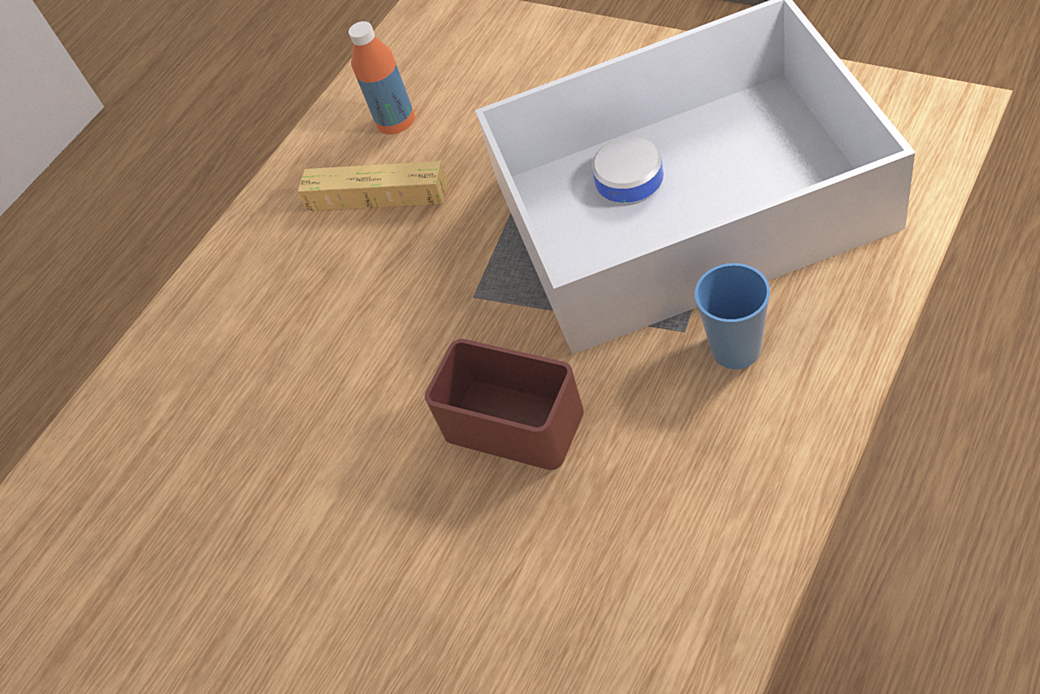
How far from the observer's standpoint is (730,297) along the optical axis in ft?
3.77

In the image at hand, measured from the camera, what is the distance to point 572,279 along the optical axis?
1.12 m

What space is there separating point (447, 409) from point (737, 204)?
0.44 metres

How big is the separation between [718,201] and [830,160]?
14.2 centimetres

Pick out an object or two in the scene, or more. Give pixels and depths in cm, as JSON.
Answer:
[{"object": "cup", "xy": [734, 301], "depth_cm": 115.4}, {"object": "box", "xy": [373, 186], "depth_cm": 137.9}]

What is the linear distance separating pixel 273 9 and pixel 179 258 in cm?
85.5

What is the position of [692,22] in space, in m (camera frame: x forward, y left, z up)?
(2.537, -0.402, 0.755)

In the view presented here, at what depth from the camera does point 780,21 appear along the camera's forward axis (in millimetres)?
1328

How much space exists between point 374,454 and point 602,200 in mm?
421

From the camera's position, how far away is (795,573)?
102.0 centimetres

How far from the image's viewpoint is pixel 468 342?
1154mm

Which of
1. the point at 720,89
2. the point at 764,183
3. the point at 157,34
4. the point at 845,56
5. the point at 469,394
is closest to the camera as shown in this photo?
the point at 469,394

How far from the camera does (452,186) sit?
4.610 ft

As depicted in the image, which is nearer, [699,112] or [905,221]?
[905,221]

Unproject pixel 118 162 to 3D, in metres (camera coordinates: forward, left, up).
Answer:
(2.659, 0.980, 0.449)

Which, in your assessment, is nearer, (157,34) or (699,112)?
(699,112)

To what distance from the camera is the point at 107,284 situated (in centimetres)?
242.1

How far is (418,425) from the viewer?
1201 mm
